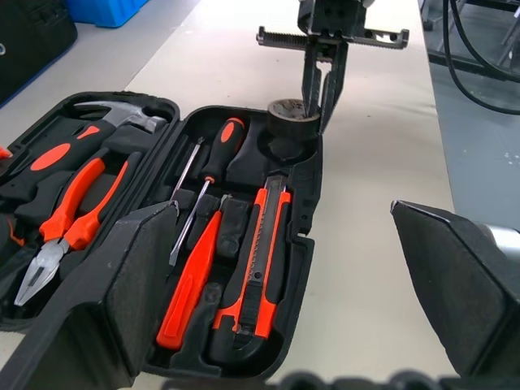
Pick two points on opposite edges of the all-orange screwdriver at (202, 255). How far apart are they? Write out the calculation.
Real size ≈ 12.2 cm
Endpoints: (167, 347), (225, 195)
Apparent size = √((225 - 167)² + (347 - 195)²) = 163 px
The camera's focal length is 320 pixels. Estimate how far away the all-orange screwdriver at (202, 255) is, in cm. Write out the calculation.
Depth = focal length · real size / apparent size = 320 · 12.2 / 163 = 24.0 cm
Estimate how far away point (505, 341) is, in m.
0.060
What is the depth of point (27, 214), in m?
0.256
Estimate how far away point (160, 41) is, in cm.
48.6
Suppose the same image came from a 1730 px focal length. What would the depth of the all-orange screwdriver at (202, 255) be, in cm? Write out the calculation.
Depth = focal length · real size / apparent size = 1730 · 12.2 / 163 = 129.5 cm
